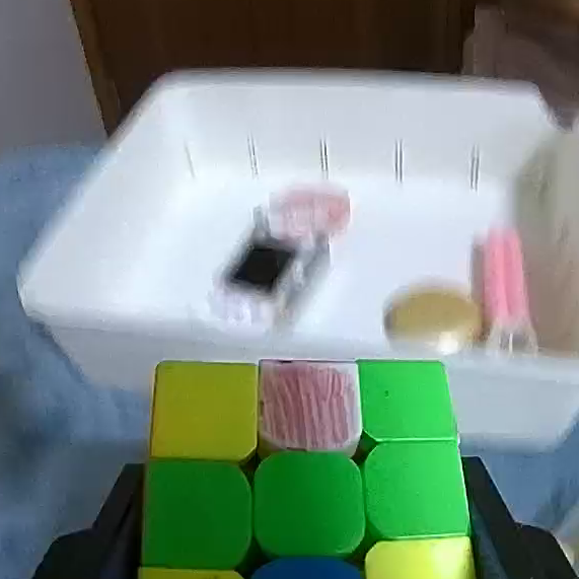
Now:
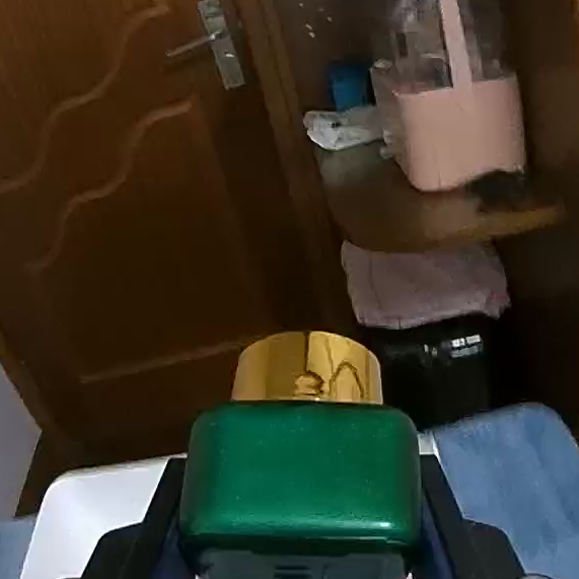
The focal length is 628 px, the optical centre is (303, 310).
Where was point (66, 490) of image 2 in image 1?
[173, 103]
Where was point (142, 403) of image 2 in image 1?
hidden
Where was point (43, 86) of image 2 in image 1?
out of view
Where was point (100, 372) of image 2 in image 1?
hidden
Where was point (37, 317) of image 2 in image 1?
[140, 37]
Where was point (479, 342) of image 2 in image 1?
out of view
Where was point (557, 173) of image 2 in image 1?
out of view
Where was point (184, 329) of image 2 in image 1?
hidden
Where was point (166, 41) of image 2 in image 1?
out of view
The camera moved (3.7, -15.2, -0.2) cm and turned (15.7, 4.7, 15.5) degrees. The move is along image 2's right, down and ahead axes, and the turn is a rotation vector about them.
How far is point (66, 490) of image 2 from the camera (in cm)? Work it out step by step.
Match in image 1: (173, 103)
Lens distortion: too large to triangulate
Depth ≈ 48.0 cm
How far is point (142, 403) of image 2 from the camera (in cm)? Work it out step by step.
Match in image 1: hidden, so can't triangulate
Depth ≈ 163.8 cm
